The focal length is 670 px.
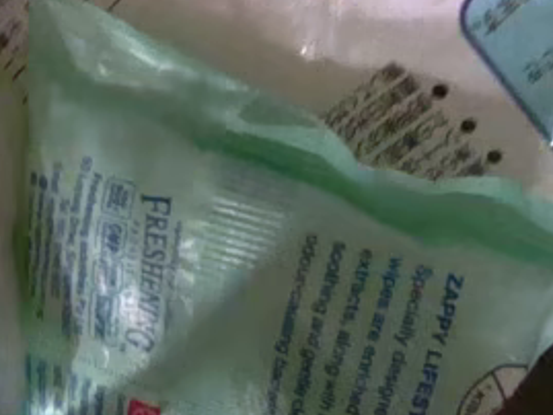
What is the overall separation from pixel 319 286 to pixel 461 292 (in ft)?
0.05

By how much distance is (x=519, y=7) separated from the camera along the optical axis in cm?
9.3

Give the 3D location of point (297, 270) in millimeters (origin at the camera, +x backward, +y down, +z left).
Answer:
(-77, 7, -2)

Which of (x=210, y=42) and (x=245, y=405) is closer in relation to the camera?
(x=245, y=405)

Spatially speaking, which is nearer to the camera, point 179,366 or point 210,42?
point 179,366

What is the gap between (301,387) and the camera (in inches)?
2.97

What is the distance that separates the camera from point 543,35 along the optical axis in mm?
94

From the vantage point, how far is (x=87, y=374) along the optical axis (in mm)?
80

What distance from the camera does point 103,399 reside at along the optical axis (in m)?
0.08

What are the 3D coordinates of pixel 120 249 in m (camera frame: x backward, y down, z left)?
(-0.079, 0.005, 0.019)

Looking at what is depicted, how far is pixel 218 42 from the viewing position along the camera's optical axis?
98mm

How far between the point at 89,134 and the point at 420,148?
0.05 meters

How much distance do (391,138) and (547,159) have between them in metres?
0.02

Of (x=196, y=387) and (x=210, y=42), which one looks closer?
(x=196, y=387)

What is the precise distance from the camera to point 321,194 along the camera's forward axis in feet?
0.25

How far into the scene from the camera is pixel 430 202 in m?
0.07

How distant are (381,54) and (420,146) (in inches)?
0.55

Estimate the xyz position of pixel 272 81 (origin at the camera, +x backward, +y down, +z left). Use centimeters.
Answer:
(-9.8, -1.8, 0.1)

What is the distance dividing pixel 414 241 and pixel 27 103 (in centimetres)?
5.2

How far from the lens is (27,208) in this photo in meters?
0.09
